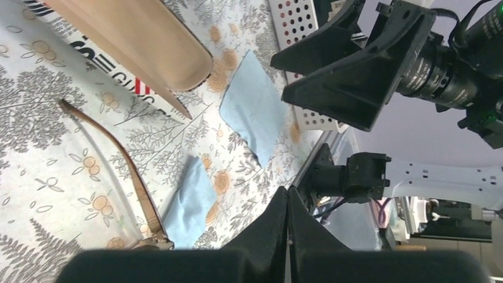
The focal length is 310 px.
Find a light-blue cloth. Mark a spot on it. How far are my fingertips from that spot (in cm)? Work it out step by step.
Where the fingertips would meet: pixel (288, 191), depth: about 14.9 cm
Light-blue cloth: pixel (195, 197), depth: about 34.6 cm
Ahead = object depth - fingertip depth = 34.6 - 14.9 = 19.7 cm
Right of the fingertips: about -10.7 cm
Down from the fingertips: about 3.2 cm
Distance = sqrt(ahead^2 + right^2 + down^2) = sqrt(19.7^2 + (-10.7)^2 + 3.2^2) = 22.6 cm
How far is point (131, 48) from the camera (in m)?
0.297
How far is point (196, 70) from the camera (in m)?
0.328
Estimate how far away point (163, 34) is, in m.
0.300
